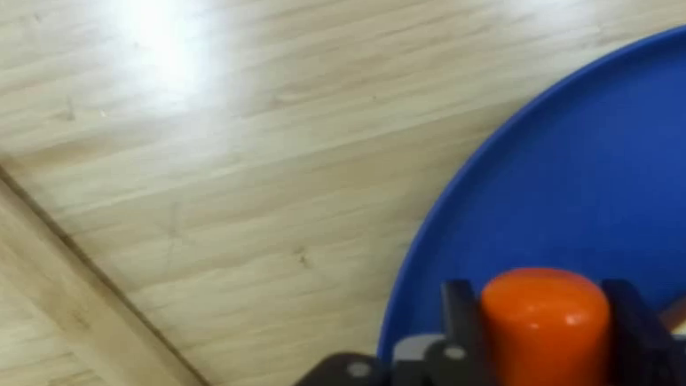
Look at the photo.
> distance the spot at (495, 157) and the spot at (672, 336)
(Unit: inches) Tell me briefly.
Around 4 in.
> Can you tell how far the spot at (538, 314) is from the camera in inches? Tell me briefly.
That's 6 in.
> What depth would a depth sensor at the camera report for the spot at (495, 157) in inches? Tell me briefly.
Around 8 in.
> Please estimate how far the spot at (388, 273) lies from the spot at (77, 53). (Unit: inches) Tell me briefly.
About 5 in apart.
